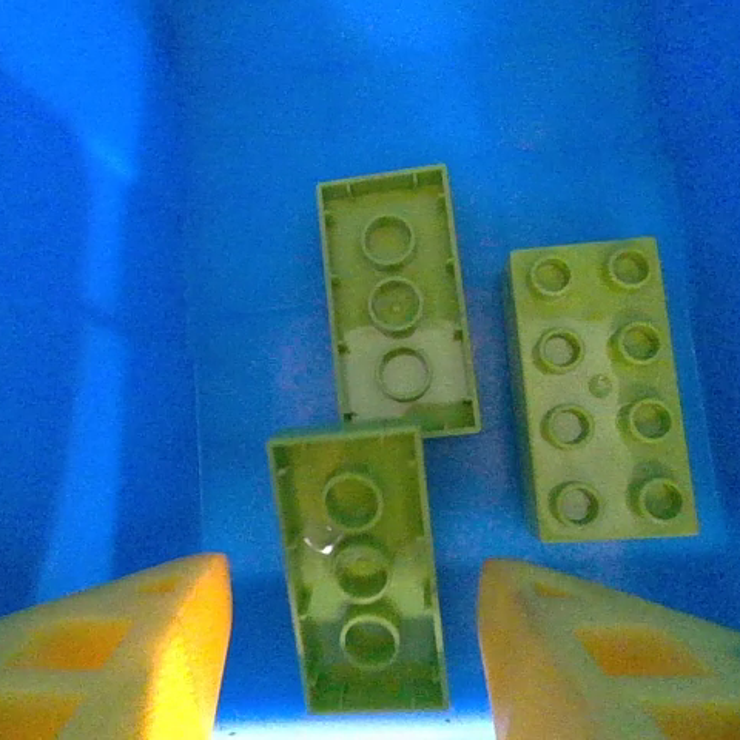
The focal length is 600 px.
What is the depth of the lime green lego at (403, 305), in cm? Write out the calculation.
Real size ≈ 3.1 cm
Edges: (331, 316), (462, 298)
Size in the image = √((462 - 331)² + (316 - 298)²) = 132 px
Distance = focal length × real size / size in the image = 600 × 3.1 / 132 = 14.1 cm
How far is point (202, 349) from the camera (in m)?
0.16
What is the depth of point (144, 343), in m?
0.14
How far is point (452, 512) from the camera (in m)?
0.14
